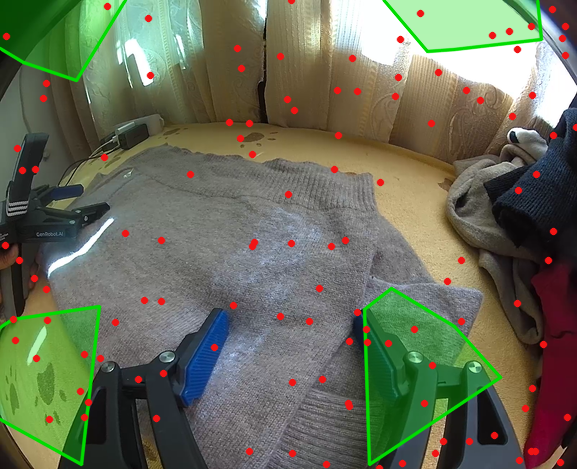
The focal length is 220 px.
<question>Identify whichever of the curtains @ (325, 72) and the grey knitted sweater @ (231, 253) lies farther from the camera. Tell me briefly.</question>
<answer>The curtains, it's more distant.</answer>
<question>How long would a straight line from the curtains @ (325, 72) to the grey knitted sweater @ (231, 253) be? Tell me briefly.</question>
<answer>My estimate is 276mm.</answer>
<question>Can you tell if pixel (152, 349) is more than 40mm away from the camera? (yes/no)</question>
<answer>Yes</answer>
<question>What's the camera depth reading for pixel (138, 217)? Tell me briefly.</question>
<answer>170mm or so.</answer>
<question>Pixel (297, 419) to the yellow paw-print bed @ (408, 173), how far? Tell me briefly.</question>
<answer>It's about 279mm.</answer>
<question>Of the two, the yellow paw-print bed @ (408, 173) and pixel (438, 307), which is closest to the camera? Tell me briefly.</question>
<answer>Pixel (438, 307) is closest.</answer>
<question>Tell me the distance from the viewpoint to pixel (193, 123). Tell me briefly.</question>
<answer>That's 406mm.</answer>
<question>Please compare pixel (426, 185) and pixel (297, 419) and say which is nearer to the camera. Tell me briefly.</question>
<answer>Pixel (297, 419) is the nearer one.</answer>
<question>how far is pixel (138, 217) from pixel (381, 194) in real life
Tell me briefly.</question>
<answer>Approximately 240mm.</answer>
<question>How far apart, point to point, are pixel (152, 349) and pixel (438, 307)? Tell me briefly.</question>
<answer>Just about 156mm.</answer>
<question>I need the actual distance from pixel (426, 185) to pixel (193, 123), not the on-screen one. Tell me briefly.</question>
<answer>About 480mm apart.</answer>
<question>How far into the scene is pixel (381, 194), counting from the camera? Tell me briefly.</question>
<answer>Around 208mm.</answer>
